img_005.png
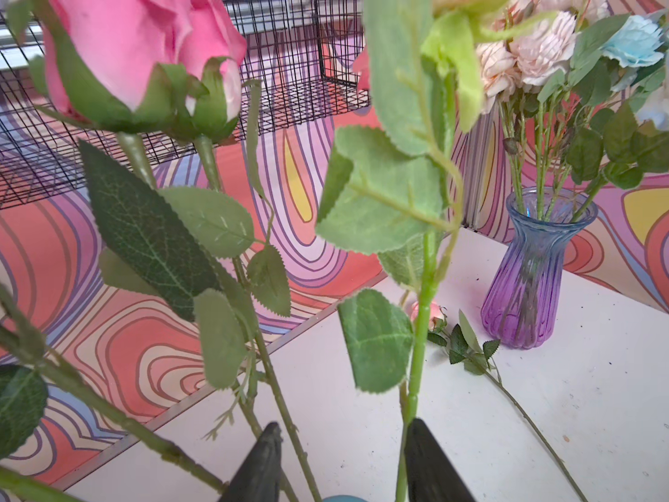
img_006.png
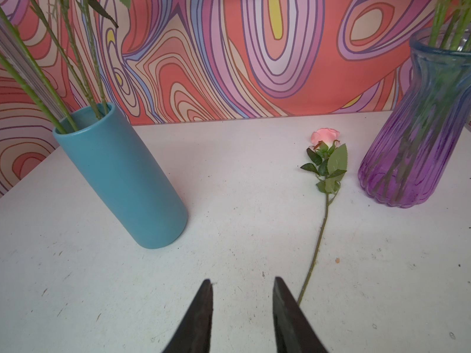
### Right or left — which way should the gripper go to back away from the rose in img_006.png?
left

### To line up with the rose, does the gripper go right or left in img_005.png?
right

